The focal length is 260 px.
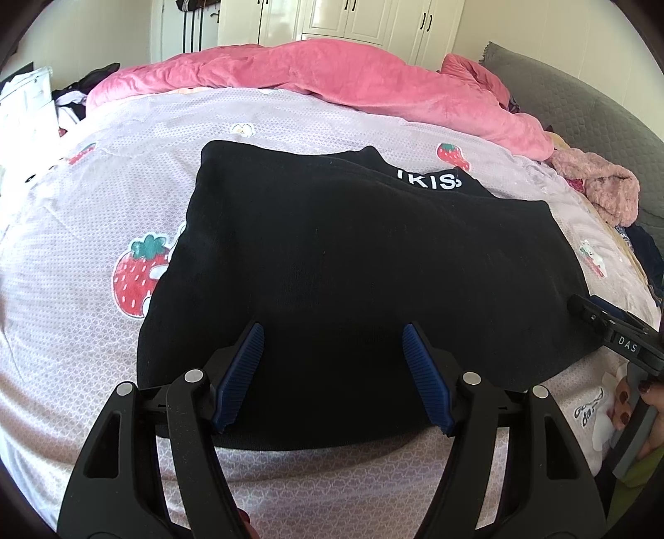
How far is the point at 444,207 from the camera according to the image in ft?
0.69

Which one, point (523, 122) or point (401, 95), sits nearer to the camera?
point (401, 95)

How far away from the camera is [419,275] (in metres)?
0.14

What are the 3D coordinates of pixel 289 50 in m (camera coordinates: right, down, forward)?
(-0.096, -0.481, 0.420)

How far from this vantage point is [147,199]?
182mm

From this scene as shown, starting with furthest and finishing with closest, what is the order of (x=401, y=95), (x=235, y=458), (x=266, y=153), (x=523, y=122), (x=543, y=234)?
1. (x=523, y=122)
2. (x=401, y=95)
3. (x=543, y=234)
4. (x=266, y=153)
5. (x=235, y=458)

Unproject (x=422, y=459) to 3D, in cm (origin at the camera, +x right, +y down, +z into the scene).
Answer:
(4.3, 9.2, 8.9)

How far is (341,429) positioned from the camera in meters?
0.09

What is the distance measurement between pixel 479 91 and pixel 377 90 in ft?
1.86

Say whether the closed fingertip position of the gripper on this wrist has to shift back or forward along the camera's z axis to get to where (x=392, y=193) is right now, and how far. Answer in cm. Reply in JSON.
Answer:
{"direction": "forward", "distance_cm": 4.8}

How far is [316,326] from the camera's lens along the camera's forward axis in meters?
0.12

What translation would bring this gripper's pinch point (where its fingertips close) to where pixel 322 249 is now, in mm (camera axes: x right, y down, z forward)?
(-5, -43, 9)

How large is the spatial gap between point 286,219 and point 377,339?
0.276 ft

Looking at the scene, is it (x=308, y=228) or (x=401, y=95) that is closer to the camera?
(x=308, y=228)

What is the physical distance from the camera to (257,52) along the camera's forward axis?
45.9 centimetres

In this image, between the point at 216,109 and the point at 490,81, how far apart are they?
1.24 metres

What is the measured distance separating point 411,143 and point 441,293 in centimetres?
28.8

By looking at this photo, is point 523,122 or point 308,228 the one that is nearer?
point 308,228

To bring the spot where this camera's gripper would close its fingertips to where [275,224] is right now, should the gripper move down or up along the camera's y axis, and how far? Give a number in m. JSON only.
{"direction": "up", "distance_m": 0.058}

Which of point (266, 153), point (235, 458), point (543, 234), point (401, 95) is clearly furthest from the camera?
point (401, 95)

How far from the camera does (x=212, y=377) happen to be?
2.82 inches

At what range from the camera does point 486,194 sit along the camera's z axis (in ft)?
0.90

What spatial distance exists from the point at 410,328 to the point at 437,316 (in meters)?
0.03

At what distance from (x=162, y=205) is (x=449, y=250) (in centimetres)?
23.0

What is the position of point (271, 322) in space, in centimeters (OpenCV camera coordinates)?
(-2.8, 2.7, 11.4)

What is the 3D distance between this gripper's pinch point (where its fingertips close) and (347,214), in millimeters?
70

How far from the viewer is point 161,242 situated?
159 millimetres
